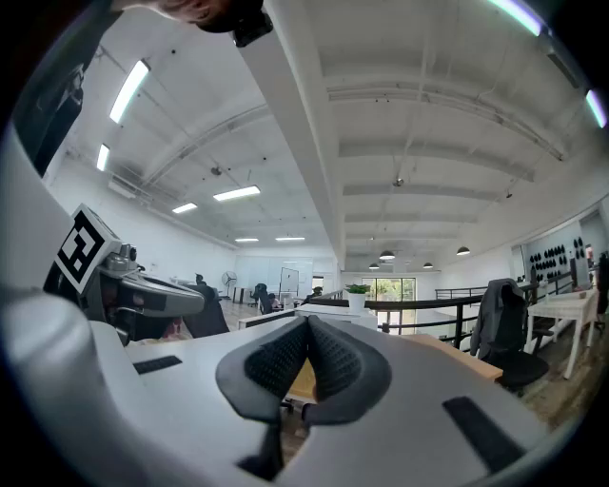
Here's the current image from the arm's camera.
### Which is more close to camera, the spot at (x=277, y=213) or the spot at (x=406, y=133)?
Comparing the spot at (x=277, y=213) and the spot at (x=406, y=133), the smaller distance from the camera belongs to the spot at (x=406, y=133).

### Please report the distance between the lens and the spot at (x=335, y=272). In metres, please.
The distance from the camera to the spot at (x=335, y=272) is 6.62 metres.

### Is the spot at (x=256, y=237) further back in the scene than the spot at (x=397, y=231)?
yes

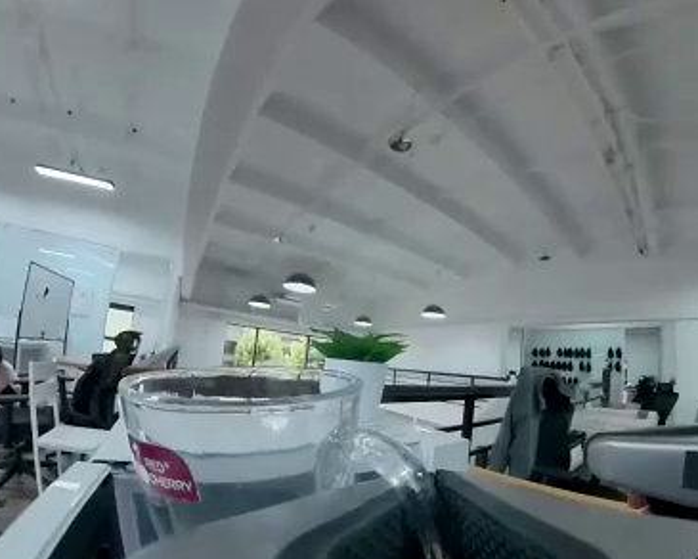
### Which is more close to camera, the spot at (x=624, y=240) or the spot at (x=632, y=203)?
Comparing the spot at (x=624, y=240) and the spot at (x=632, y=203), the smaller distance from the camera belongs to the spot at (x=632, y=203).

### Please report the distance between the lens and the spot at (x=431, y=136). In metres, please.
The distance from the camera to the spot at (x=431, y=136) is 3.49 metres.

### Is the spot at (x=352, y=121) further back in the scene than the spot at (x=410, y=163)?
no

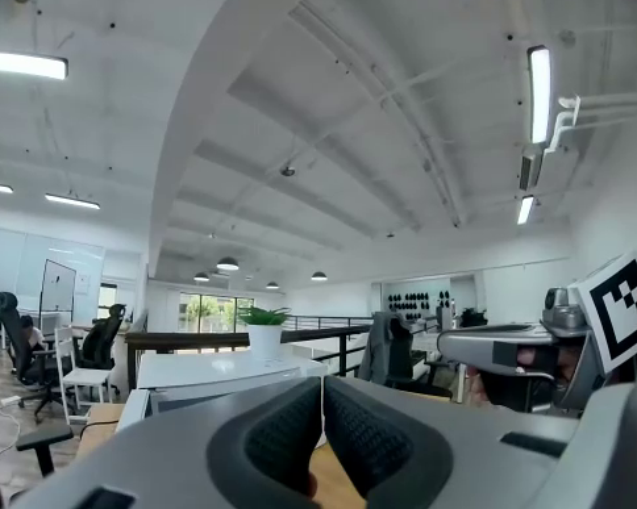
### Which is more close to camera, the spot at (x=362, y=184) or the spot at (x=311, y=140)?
Comparing the spot at (x=362, y=184) and the spot at (x=311, y=140), the smaller distance from the camera belongs to the spot at (x=311, y=140).

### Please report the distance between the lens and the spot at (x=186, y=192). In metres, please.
The distance from the camera to the spot at (x=186, y=192) is 4.36 metres.

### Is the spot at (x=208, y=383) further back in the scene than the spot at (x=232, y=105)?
no

